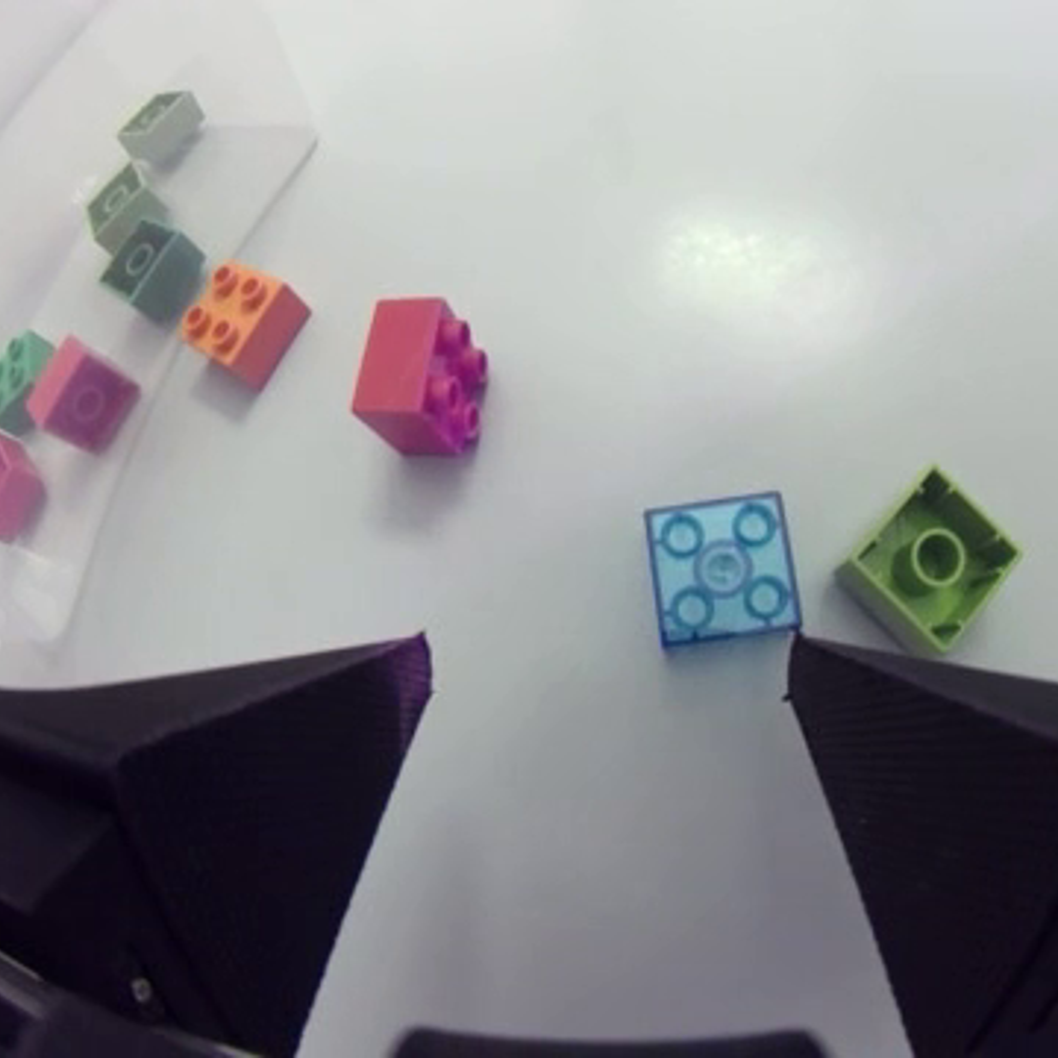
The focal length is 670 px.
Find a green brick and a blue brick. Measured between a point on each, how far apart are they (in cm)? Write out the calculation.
Green brick: pixel (930, 559), depth ≈ 14.2 cm
Blue brick: pixel (721, 568), depth ≈ 14.4 cm
Gap in the image plane ≈ 5.0 cm
Depth gap = 14.4 - 14.2 = 0.2 cm
Distance = √(gap in the image plane² + depth gap²) = √(5.0² + 0.2²) = 5.0 cm
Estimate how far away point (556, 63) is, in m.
0.223
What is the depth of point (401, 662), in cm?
9.7
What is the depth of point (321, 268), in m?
0.205
